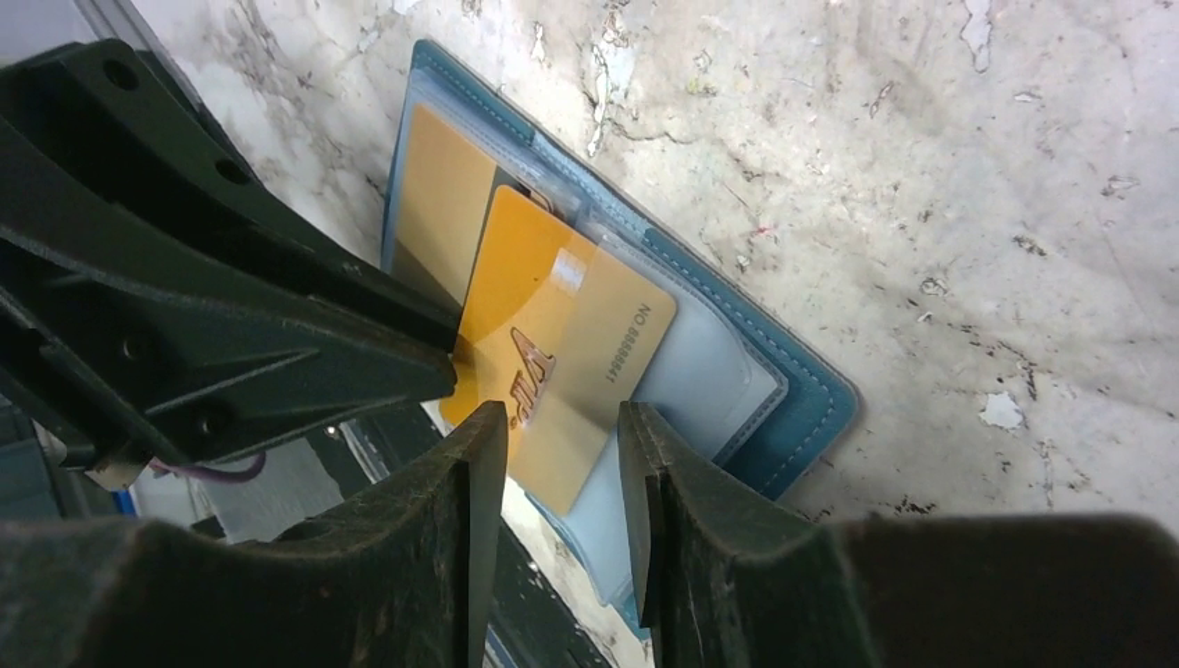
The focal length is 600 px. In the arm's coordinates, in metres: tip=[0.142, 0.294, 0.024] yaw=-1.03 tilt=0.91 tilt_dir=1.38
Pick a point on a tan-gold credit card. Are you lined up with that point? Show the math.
Tan-gold credit card: pixel (566, 319)
Where the gripper would land, going straight down: (598, 398)
Error right in the picture ≈ -0.007 m
Error up in the picture ≈ 0.021 m
Picture right, in the arm's axes = (cos(yaw), sin(yaw)) = (cos(-1.03), sin(-1.03)) = (0.515, -0.857)
Picture up, in the arm's axes = (-sin(yaw), cos(yaw)) = (0.857, 0.515)
Move = error right × picture right + error up × picture up = -0.007 × (0.515, -0.857) + 0.021 × (0.857, 0.515) = (0.014, 0.017) m
Goal = tip + move = (0.142, 0.294) + (0.014, 0.017) = (0.156, 0.311) m
Length of the move = √(0.014² + 0.017²) = 0.022 m
Lined up (within 0.02 m)? 0.022 ≥ 0.02, so no
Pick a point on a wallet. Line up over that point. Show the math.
Wallet: pixel (759, 404)
Where the gripper would land, going straight down: (598, 398)
Error right in the picture ≈ 0.044 m
Error up in the picture ≈ 0.011 m
Picture right, in the arm's axes = (cos(yaw), sin(yaw)) = (cos(-1.03), sin(-1.03)) = (0.515, -0.857)
Picture up, in the arm's axes = (-sin(yaw), cos(yaw)) = (0.857, 0.515)
Move = error right × picture right + error up × picture up = 0.044 × (0.515, -0.857) + 0.011 × (0.857, 0.515) = (0.032, -0.032) m
Goal = tip + move = (0.142, 0.294) + (0.032, -0.032) = (0.174, 0.262) m
Length of the move = √(0.032² + (-0.032)²) = 0.045 m
Already lined up (within 0.02 m)? 0.045 ≥ 0.02, so no
